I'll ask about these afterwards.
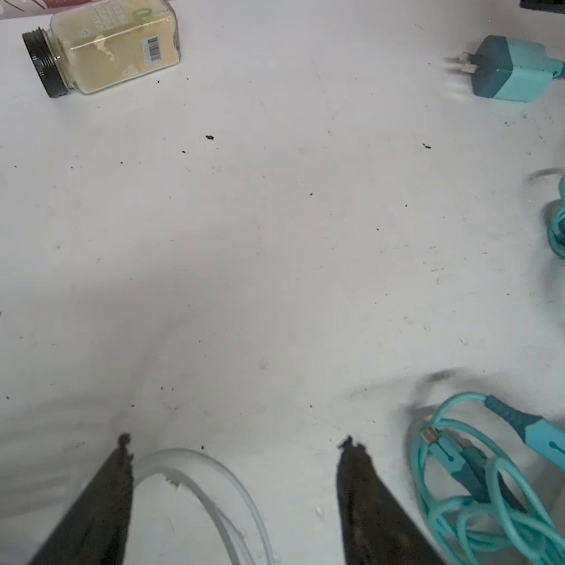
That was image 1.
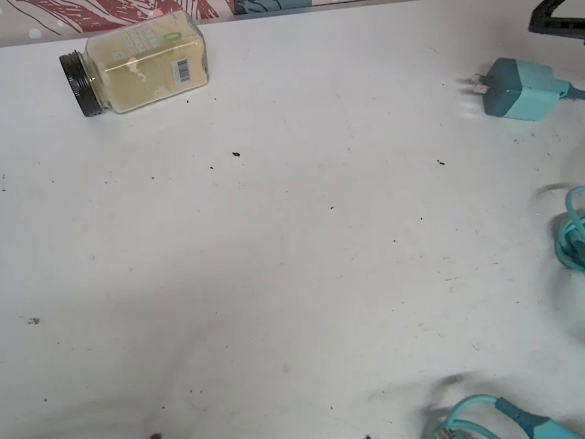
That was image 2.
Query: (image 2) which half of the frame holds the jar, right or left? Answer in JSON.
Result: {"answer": "left"}
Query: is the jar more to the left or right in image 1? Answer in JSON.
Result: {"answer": "left"}
